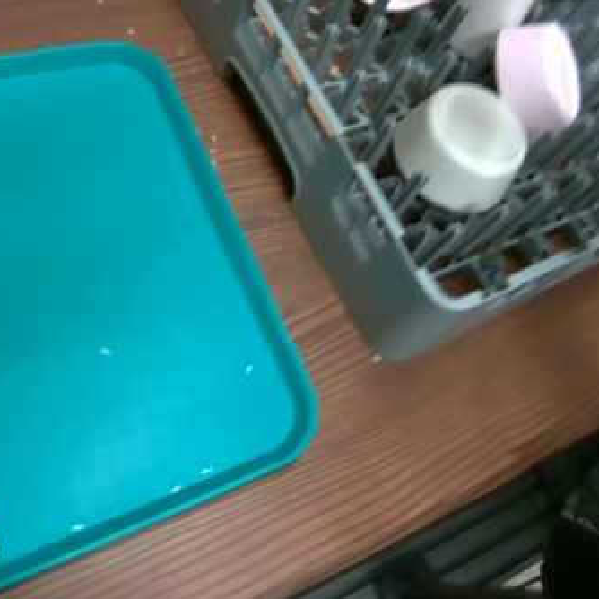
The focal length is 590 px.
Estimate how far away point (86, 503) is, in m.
0.40
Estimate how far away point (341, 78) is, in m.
0.59
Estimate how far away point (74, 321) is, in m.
0.44
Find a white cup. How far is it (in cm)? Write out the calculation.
Pixel: (460, 135)
Opposite edges: (420, 106), (504, 191)
Size in the image = √((504 − 420)² + (191 − 106)²) = 120 px
Physical size ≈ 10.4 cm
Depth = focal length × physical size ÷ size in the image = 590 × 10.4 ÷ 120 = 51.1 cm
